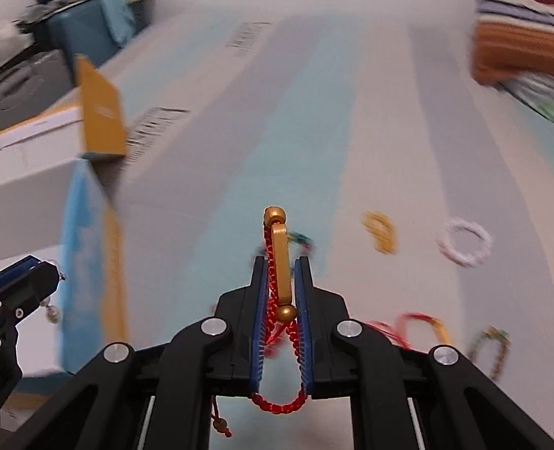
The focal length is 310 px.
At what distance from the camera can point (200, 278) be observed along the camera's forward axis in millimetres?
325

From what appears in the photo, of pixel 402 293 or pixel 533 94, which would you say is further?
pixel 533 94

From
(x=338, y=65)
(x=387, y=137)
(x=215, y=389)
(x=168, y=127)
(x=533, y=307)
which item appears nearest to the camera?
(x=215, y=389)

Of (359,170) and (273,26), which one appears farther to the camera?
(273,26)

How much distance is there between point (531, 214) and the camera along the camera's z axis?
0.348m

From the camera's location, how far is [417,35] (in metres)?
0.812

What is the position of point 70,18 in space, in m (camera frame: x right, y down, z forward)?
(-0.703, -0.664, 0.702)

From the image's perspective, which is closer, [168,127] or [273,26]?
[168,127]

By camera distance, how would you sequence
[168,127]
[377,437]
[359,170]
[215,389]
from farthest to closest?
[168,127], [359,170], [215,389], [377,437]

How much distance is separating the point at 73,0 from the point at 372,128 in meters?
1.120

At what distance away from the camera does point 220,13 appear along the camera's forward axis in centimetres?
98.5

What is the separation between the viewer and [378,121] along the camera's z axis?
1.732 feet

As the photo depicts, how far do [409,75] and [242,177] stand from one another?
0.535 meters

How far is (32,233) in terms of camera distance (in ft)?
1.065

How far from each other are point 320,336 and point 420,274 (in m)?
0.273

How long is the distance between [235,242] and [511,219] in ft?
1.225

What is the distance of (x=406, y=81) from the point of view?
63.8 centimetres

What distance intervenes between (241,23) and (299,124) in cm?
67.2

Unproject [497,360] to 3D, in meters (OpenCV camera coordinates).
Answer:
(0.215, 0.142, 0.232)

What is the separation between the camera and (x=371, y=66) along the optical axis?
2.274 feet

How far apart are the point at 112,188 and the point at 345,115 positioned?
42.0 centimetres

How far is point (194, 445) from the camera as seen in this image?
44 millimetres

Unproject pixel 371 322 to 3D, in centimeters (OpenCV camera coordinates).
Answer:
(8.9, 9.4, 28.0)
